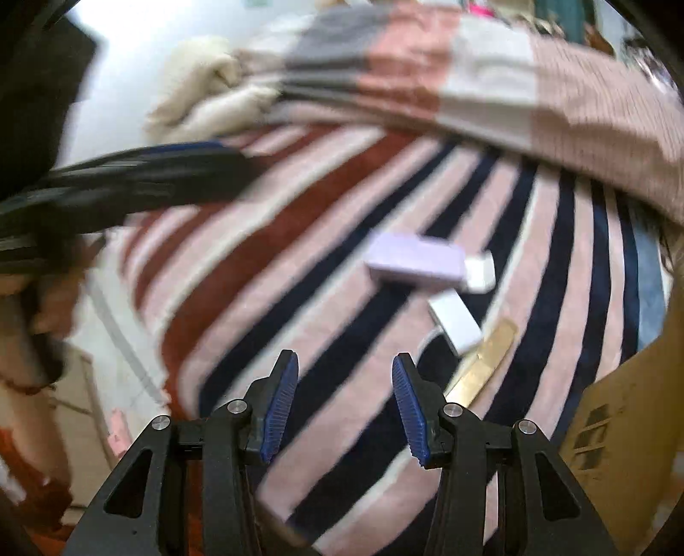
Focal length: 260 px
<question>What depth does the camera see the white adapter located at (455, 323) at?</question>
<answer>From the lens, the white adapter located at (455, 323) is about 199 mm away.</answer>
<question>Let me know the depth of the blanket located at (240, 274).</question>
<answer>The image puts the blanket located at (240, 274) at a depth of 276 mm.</answer>
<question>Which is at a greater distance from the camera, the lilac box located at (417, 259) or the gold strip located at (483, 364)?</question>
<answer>Checking the lilac box located at (417, 259) against the gold strip located at (483, 364), the farther from the camera turns out to be the lilac box.</answer>
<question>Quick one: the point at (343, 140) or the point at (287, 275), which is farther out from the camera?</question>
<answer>Of the point at (287, 275) and the point at (343, 140), the more remote from the camera is the point at (343, 140).</answer>
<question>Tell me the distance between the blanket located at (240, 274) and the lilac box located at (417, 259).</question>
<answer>The direct distance between the blanket located at (240, 274) and the lilac box located at (417, 259) works out to 186 mm.</answer>
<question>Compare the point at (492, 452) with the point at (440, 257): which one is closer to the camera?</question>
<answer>Of the point at (492, 452) and the point at (440, 257), the camera is closer to the point at (492, 452).</answer>
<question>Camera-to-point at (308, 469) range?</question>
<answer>Along the camera's viewing axis, the point at (308, 469) is 165 mm out.</answer>
